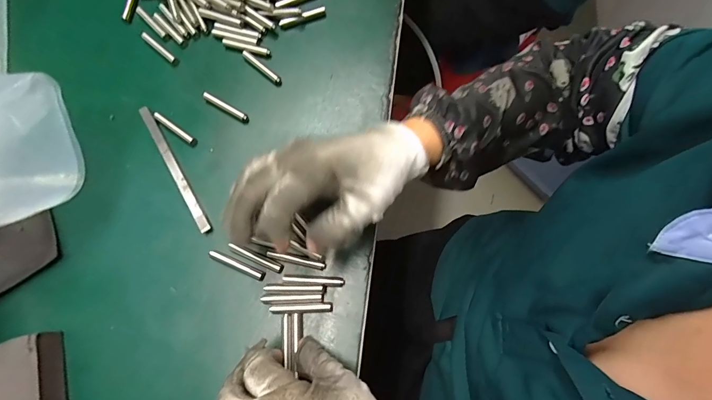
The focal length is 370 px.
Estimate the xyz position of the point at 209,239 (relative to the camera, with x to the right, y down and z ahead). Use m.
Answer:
(-0.123, 0.034, 0.315)

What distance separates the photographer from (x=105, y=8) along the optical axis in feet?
1.313

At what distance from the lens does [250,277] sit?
0.301 metres

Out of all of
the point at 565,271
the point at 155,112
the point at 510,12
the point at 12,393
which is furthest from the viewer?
the point at 510,12

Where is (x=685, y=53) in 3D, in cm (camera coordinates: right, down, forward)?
(20.3, -9.0, 22.0)

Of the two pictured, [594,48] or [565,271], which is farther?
[594,48]

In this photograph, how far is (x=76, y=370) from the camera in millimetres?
290

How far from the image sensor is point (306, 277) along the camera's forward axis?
297 mm

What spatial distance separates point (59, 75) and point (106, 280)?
0.706 feet

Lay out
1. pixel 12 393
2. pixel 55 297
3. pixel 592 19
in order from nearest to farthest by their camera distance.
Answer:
pixel 12 393 → pixel 55 297 → pixel 592 19

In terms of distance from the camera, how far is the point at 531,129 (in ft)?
0.976

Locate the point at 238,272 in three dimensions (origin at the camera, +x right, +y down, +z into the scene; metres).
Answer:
(-0.096, 0.060, 0.302)

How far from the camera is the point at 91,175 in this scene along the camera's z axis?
1.112 feet

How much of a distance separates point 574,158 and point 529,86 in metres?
0.099

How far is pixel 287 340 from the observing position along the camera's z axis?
0.278m

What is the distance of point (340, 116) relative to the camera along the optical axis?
1.132 feet

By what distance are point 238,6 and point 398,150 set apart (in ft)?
0.801

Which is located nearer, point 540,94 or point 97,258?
point 540,94

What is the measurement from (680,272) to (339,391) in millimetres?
196

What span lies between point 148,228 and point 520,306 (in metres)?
0.307

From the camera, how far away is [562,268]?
0.762 feet

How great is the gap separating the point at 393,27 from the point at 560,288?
11.45 inches
